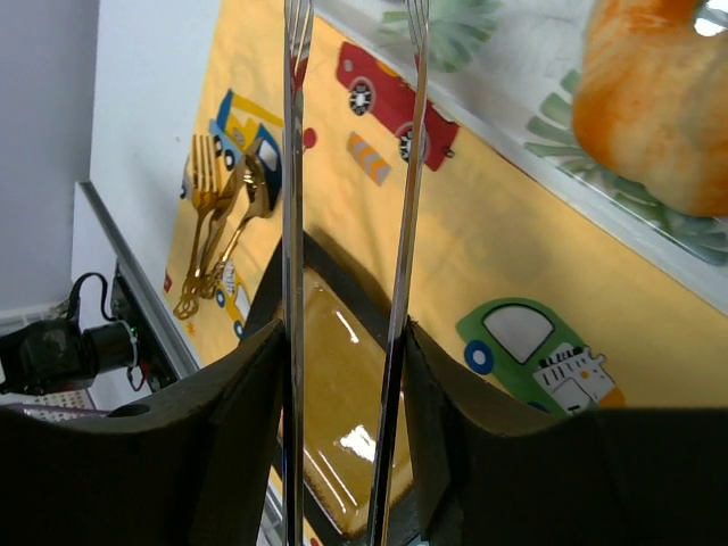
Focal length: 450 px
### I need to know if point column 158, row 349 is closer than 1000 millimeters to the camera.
yes

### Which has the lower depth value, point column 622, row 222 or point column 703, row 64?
Going with point column 703, row 64.

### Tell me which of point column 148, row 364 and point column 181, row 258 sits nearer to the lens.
I'd say point column 181, row 258.

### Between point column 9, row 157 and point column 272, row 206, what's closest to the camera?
Point column 272, row 206, I think.

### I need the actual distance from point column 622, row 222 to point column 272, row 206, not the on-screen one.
My estimate is 249 millimeters.

